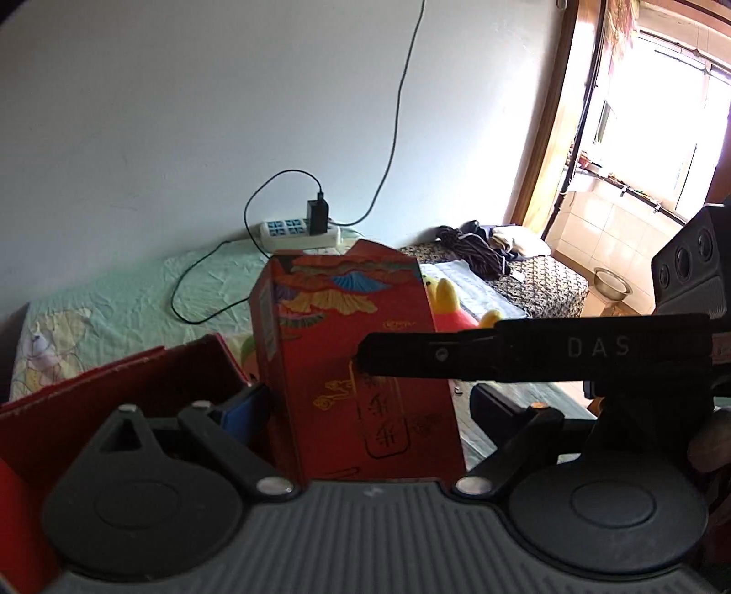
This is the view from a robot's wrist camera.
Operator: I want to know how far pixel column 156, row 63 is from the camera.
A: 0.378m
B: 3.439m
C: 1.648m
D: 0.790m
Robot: A
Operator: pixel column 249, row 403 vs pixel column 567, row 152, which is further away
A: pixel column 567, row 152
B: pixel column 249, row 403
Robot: A
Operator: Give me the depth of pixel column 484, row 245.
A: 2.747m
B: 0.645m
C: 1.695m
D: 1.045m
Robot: D
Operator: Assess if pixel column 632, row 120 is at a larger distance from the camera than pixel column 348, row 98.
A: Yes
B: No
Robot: A
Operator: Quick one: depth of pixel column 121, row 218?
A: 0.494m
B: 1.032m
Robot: A
